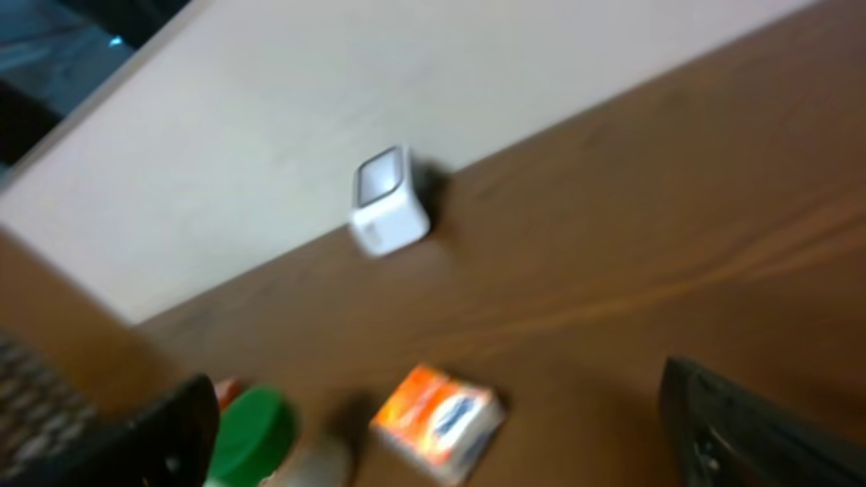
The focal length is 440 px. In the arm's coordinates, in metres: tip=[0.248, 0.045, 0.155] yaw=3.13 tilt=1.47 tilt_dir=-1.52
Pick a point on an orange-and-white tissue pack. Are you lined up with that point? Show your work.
Orange-and-white tissue pack: at (440, 417)
Spot straight below the gripper: below the image
Gap right in the image ~ -0.075 m
Gap up in the image ~ 0.110 m
Image right, in the arm's axes = (cos(yaw), sin(yaw)) = (cos(3.13), sin(3.13)) = (-1.000, 0.012)
Image up, in the arm's axes = (-sin(yaw), cos(yaw)) = (-0.012, -1.000)
Move = gap right * image right + gap up * image up = -0.075 * (-1.000, 0.012) + 0.110 * (-0.012, -1.000) = (0.074, -0.111) m
Target = tip + move = (0.248, 0.045) + (0.074, -0.111) = (0.322, -0.066) m
Distance to move = sqrt(0.074**2 + (-0.111)**2) = 0.133 m
Lined up (within 0.02 m)? 0.133 >= 0.02, so no
